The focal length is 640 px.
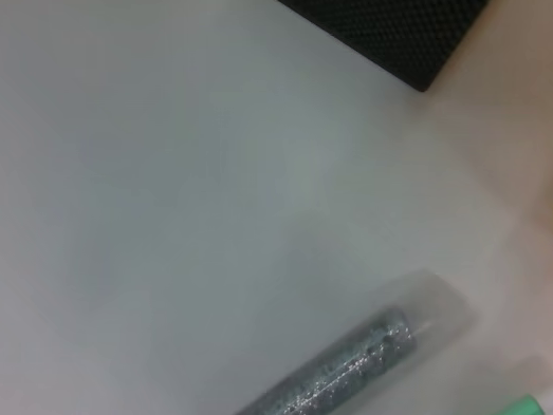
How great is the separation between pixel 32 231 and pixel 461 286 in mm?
136

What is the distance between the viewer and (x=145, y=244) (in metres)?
0.205

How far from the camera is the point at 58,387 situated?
203mm

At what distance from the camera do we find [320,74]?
0.206 m

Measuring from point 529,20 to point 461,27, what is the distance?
6.9 cm

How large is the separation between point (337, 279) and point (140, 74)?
92 mm

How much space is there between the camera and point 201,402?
20.0cm

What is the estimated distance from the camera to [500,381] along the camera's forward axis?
19.6 centimetres

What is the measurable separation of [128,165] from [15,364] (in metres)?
0.072

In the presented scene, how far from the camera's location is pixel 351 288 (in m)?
0.200

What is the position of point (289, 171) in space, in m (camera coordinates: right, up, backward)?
(0.004, 0.012, -0.204)

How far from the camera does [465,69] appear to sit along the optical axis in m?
0.203

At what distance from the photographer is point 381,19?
0.171 meters

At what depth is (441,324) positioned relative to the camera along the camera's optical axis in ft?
0.650

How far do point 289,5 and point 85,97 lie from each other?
0.239 ft

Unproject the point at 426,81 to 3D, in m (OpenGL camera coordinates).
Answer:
(0.045, 0.038, -0.192)

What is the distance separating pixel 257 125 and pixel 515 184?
8.3cm

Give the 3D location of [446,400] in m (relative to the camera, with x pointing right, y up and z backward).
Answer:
(0.051, -0.058, -0.196)
